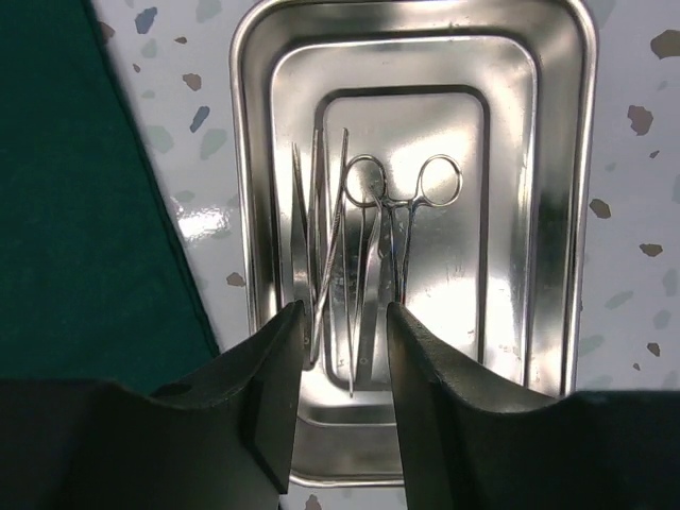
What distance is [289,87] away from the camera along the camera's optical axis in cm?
22.5

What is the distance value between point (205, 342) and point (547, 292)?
19.6 centimetres

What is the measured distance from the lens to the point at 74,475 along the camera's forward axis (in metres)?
0.031

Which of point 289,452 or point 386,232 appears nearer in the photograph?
point 289,452

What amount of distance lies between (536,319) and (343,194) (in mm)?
131

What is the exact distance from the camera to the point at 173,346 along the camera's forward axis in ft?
0.823

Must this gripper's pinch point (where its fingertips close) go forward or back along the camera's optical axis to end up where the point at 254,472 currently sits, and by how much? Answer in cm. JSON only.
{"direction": "back", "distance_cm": 7.8}

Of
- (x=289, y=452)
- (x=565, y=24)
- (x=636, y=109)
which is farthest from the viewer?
(x=636, y=109)

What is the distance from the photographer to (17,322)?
252mm

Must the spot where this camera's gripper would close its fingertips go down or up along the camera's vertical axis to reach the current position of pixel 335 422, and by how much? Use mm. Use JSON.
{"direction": "down", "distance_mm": 82}

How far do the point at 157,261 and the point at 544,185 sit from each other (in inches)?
8.69

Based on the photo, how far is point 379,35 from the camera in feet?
0.713

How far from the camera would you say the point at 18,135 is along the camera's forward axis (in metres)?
0.231

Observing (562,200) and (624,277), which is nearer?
(562,200)

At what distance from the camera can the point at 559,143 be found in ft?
0.668

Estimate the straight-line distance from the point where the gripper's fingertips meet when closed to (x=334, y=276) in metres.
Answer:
0.094

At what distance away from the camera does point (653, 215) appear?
23.0 cm

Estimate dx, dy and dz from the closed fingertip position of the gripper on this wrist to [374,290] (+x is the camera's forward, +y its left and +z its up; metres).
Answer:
(0.094, -0.016, 0.001)

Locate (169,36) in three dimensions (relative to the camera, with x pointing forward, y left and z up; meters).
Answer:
(0.224, 0.097, 0.122)

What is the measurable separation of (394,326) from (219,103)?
172 mm

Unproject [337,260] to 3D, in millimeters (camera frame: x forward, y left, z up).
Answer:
(241, 6, 0)

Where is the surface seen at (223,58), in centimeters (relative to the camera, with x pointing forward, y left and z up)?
(22.5, 6.8, 11.0)

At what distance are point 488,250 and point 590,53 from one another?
10.5cm

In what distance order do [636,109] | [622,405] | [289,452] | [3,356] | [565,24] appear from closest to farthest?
[622,405]
[289,452]
[565,24]
[636,109]
[3,356]

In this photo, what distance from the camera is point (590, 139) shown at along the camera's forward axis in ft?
0.595

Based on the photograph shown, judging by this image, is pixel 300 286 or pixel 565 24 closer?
pixel 565 24

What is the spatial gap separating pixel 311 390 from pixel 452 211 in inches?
5.35
